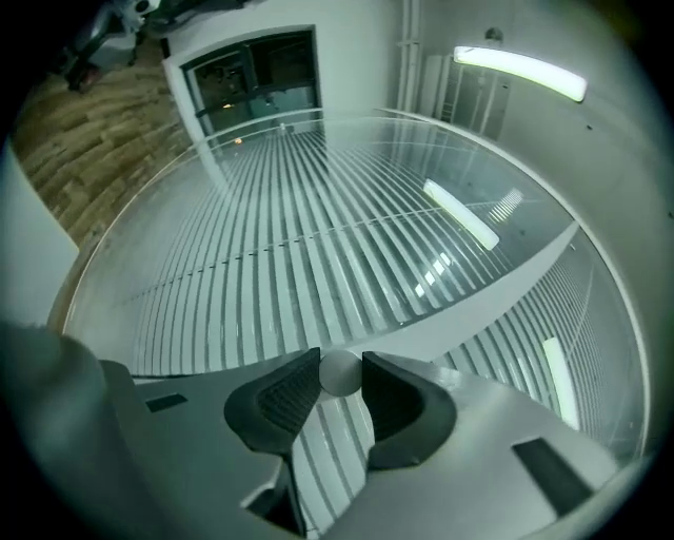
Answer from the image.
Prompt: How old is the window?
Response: Can't tell from the photo.

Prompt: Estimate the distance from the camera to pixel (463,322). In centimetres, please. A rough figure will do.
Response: 11 cm

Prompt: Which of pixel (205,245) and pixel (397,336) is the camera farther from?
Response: pixel (205,245)

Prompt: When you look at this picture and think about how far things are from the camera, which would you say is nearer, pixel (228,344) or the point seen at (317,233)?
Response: pixel (228,344)

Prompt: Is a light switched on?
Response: Yes, a long white one.

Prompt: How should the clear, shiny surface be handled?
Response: Touch it gently and keep hard or sharp edges off it to avoid scratches.

